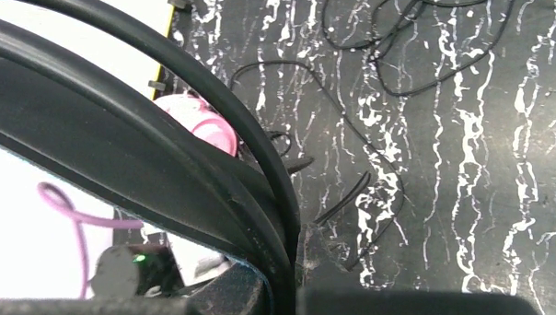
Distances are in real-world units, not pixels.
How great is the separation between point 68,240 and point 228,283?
2.807 feet

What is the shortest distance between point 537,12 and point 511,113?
0.113 metres

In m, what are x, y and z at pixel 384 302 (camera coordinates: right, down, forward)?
(0.009, 0.012, 0.032)

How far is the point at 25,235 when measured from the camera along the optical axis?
0.761 metres

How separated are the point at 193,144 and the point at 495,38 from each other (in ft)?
1.536

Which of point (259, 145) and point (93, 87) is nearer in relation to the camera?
point (93, 87)

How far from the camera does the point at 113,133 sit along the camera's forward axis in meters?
0.091

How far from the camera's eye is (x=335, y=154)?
565mm

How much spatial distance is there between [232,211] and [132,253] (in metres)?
0.310

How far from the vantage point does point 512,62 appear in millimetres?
437

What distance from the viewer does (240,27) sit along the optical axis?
682 millimetres

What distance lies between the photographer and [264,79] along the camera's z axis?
648 mm

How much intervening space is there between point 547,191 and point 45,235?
837 mm

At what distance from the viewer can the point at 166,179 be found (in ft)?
0.306

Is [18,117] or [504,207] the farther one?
[504,207]

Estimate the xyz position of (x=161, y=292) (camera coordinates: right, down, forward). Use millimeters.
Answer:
(-109, 128, 379)

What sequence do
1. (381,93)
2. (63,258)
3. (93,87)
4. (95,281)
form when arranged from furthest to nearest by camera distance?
(63,258), (381,93), (95,281), (93,87)

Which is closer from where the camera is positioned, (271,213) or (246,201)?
(246,201)

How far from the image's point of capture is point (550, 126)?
0.410 m

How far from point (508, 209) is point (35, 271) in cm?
81.8

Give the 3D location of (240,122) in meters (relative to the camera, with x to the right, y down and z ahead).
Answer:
(-0.010, -0.009, 0.108)

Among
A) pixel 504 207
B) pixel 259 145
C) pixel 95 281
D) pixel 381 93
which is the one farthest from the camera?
pixel 381 93

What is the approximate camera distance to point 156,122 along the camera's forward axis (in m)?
0.088
